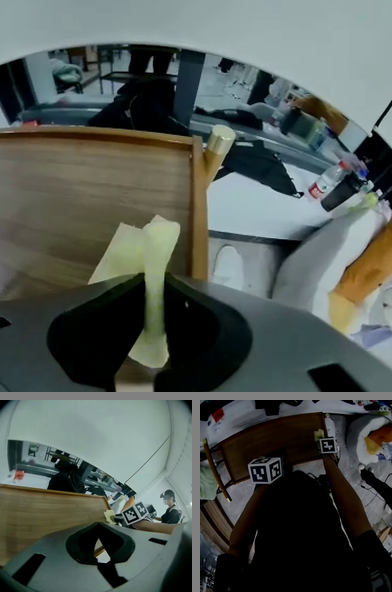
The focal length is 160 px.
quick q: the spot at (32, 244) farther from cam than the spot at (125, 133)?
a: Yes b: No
b
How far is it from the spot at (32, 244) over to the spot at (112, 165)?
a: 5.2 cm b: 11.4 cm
b
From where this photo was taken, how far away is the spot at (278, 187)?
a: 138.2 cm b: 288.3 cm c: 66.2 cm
c
